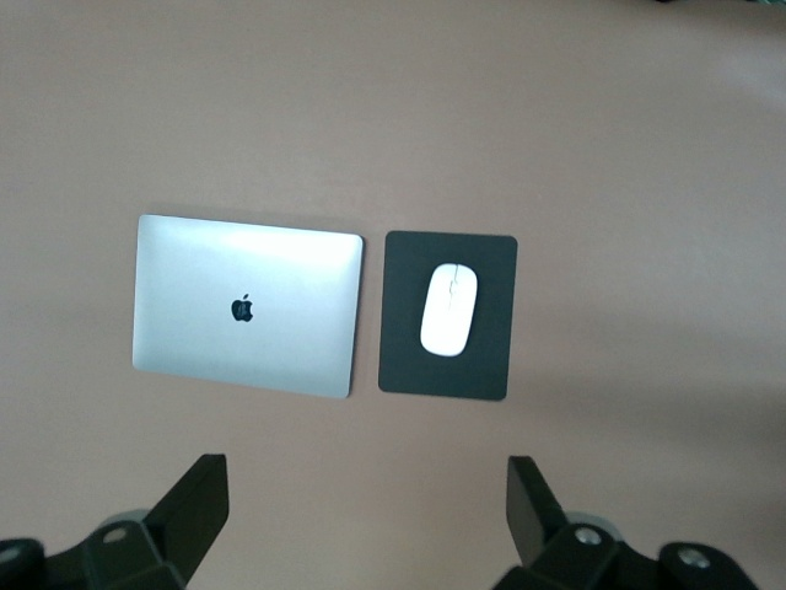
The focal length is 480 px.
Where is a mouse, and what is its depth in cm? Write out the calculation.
Position in the image: (448, 310)
Edges: (439, 354), (458, 264)
Size in pixels = sqrt((458 - 439)**2 + (354 - 264)**2) = 92 px
Actual size ~ 11.4 cm
Distance = focal length * actual size / size in pixels = 480 * 11.4 / 92 = 59.5 cm
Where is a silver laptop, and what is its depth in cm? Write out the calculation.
Position in the image: (241, 304)
Edges: (135, 296), (356, 316)
Size in pixels = sqrt((356 - 135)**2 + (316 - 296)**2) = 222 px
Actual size ~ 30.5 cm
Distance = focal length * actual size / size in pixels = 480 * 30.5 / 222 = 65.9 cm
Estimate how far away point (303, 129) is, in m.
0.603
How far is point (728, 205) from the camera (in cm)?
55.8
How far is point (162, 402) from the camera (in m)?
0.654
